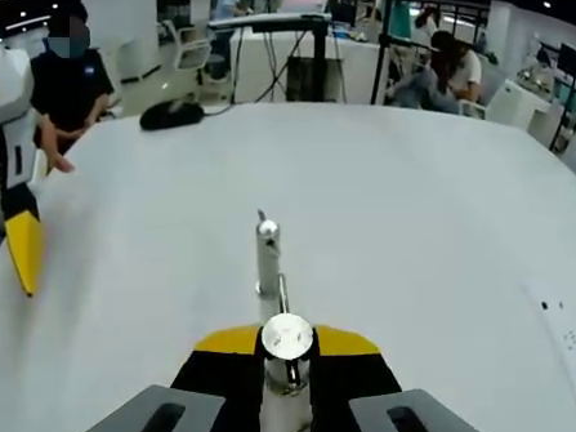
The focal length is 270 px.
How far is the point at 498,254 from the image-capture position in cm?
22.4

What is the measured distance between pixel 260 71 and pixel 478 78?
60.16 inches

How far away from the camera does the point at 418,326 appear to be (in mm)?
171

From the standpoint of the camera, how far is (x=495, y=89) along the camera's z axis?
1468 millimetres

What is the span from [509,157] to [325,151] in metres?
0.413

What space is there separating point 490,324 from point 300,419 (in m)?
0.165

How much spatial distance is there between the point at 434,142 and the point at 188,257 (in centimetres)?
42.3

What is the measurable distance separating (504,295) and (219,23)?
1.970ft

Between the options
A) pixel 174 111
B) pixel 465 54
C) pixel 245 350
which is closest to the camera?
pixel 245 350

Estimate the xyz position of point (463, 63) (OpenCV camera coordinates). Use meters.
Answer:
(1.189, -1.007, 1.350)

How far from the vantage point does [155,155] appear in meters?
0.332

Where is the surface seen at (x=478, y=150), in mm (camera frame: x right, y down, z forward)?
(361, -121, 416)

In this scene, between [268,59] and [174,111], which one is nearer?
[174,111]

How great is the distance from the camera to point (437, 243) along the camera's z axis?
23.6 centimetres

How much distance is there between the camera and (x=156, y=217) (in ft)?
0.797

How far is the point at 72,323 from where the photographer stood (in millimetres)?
149

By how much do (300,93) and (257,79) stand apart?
54.8 centimetres

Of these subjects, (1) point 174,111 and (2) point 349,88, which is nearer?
(1) point 174,111

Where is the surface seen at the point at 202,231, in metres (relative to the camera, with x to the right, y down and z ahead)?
(-0.075, 0.014, 0.234)

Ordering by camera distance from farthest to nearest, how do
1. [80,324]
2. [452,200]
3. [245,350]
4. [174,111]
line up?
[174,111], [452,200], [80,324], [245,350]

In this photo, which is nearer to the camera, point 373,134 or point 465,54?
point 373,134

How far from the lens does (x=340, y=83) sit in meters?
1.802

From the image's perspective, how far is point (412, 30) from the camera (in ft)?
3.982
